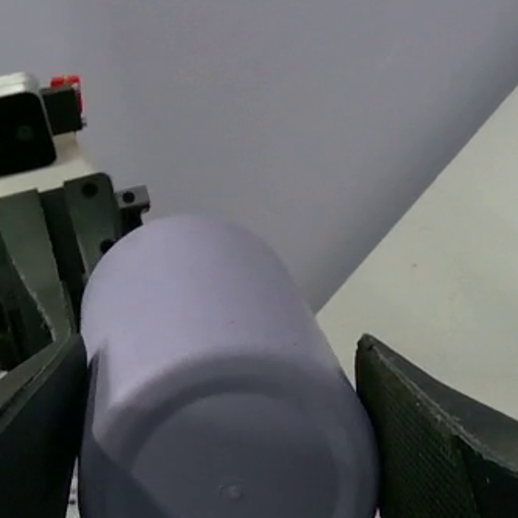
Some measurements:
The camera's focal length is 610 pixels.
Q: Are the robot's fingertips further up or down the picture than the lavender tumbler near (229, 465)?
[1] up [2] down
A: [1] up
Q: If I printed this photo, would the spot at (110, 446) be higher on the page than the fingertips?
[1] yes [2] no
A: [2] no
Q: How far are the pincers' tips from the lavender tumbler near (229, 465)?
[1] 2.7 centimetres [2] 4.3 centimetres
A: [2] 4.3 centimetres
